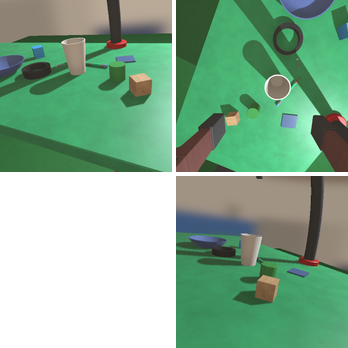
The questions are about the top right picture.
From where this photo was taken, how far away is the cylinder at pixel (253, 110), in centimetres?
Answer:
36.8
Along the viewing direction, how far away is the cup at pixel (277, 87), in centimetres?
Answer:
37.2
What's the depth of the bolt at pixel (298, 62) in this frame, in centimetres?
Answer:
34.6
Give the depth of the cube at pixel (232, 118) relative to the camera. I need it in centimetres.
Answer:
39.4
What is the distance between the camera and the spot at (341, 58), in centimetres?
Answer:
32.8
Which has the larger depth value, the spot at (193, 60) or the spot at (309, 82)?
Answer:
spot at (193, 60)
Where along the depth axis is the spot at (205, 51), counting from the camera, in centimetres?
Answer:
38.3
Roughly how far is the cup at pixel (277, 87) from the pencil at pixel (292, 87) in the actual scene, in centimetres?
Answer:
5.5
